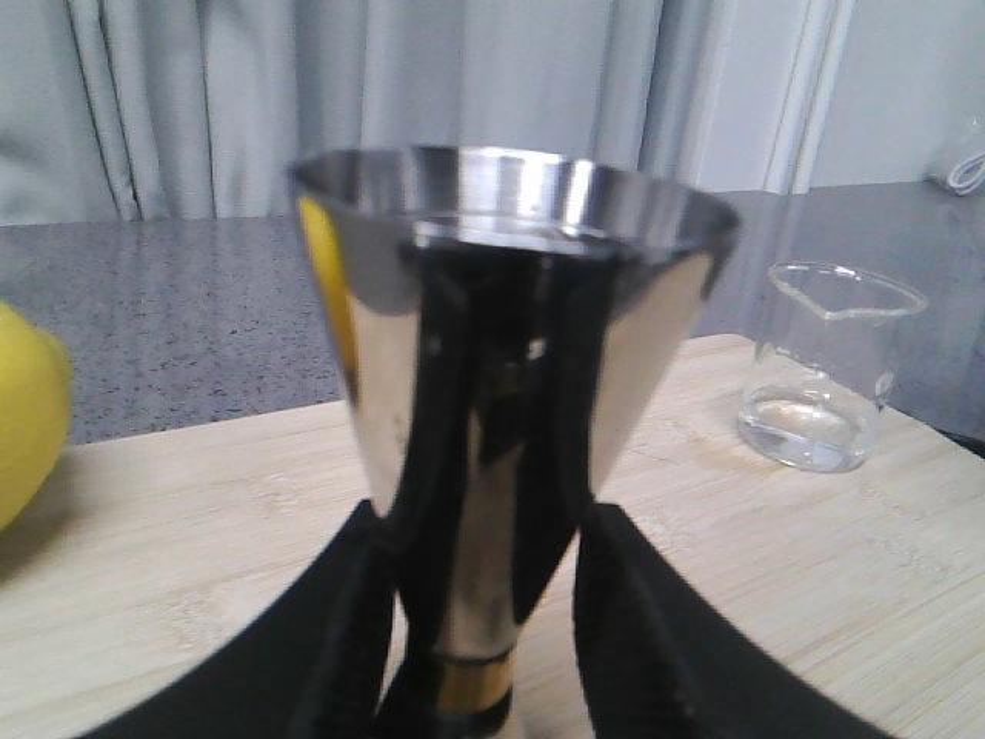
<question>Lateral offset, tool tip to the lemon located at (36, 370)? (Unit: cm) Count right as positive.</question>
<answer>-10.0</answer>
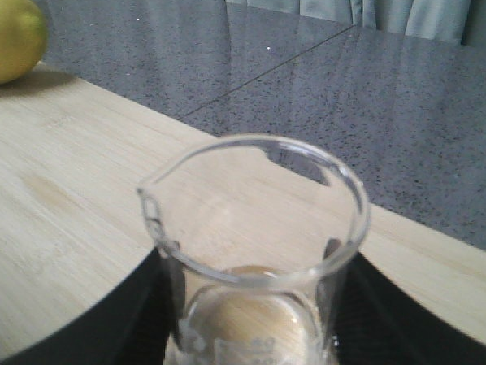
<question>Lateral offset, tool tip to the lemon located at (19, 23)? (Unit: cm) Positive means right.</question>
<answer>-14.3</answer>
